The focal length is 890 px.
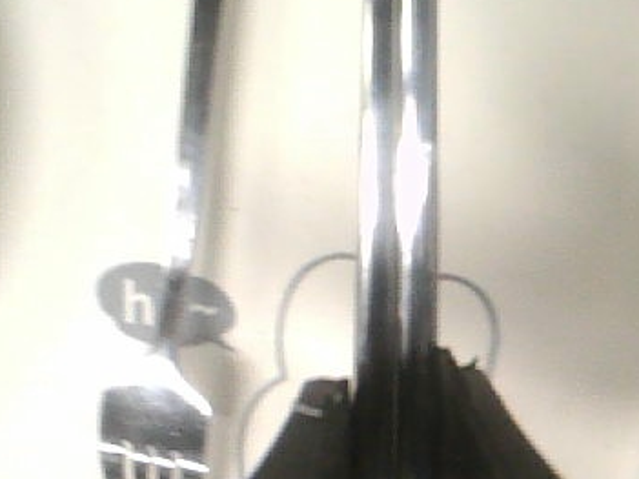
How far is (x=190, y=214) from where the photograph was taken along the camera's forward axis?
0.200 meters

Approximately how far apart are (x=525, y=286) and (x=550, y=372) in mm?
19

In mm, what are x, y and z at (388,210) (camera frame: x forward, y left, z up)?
(103, -8, 3)

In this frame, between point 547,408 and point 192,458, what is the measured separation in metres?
0.078

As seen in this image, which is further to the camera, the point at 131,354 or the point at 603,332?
the point at 131,354

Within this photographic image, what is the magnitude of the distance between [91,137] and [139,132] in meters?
0.011

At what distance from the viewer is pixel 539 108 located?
0.181 m

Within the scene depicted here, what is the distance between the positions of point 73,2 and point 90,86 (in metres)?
0.018

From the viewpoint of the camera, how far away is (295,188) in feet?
0.639

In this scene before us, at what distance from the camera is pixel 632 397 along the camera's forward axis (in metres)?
0.186

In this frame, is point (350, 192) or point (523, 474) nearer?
point (523, 474)

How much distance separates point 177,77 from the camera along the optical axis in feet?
0.642

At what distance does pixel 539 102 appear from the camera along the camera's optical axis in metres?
0.181

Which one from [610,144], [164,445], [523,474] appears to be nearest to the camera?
[523,474]

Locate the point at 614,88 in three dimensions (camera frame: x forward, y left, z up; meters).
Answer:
(0.177, -0.060, 0.031)

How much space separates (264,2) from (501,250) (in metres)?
0.073

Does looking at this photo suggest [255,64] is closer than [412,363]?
No

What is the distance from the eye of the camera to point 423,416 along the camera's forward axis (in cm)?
10.5

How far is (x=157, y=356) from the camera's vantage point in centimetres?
20.7

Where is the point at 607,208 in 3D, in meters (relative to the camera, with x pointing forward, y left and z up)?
(0.181, -0.059, 0.006)

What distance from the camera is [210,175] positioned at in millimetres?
198

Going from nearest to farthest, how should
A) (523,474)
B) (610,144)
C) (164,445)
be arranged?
(523,474) → (610,144) → (164,445)

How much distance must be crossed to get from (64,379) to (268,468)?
0.135 meters
